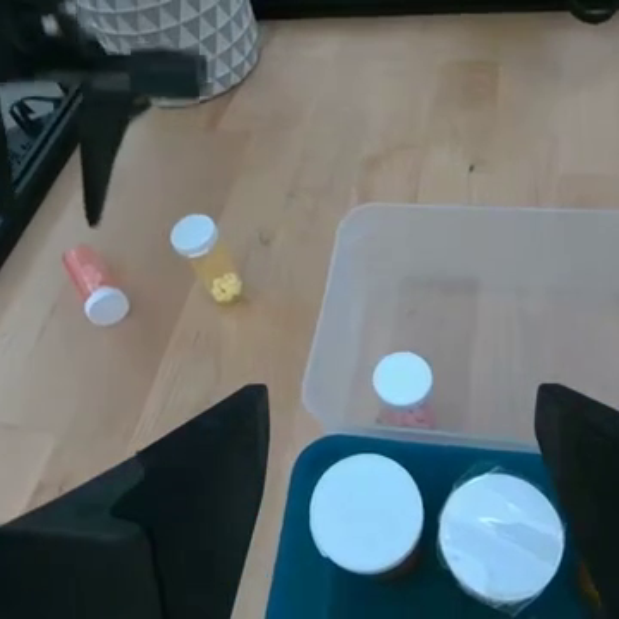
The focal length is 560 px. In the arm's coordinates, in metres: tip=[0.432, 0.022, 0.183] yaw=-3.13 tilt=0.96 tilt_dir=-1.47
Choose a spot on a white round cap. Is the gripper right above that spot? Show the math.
White round cap: pixel (368, 504)
Where the gripper would land: (428, 563)
Error right in the picture ≈ -0.021 m
Error up in the picture ≈ 0.016 m
Picture right, in the arm's axes = (cos(yaw), sin(yaw)) = (cos(-3.13), sin(-3.13)) = (-1.000, -0.012)
Picture up, in the arm's axes = (-sin(yaw), cos(yaw)) = (0.012, -1.000)
Move = error right × picture right + error up × picture up = -0.021 × (-1.000, -0.012) + 0.016 × (0.012, -1.000) = (0.021, -0.016) m
Target = tip + move = (0.432, 0.022) + (0.021, -0.016) = (0.453, 0.006) m
Distance to move = √(0.021² + (-0.016)²) = 0.026 m
Lined up (within 0.02 m)? 0.026 ≥ 0.02, so no
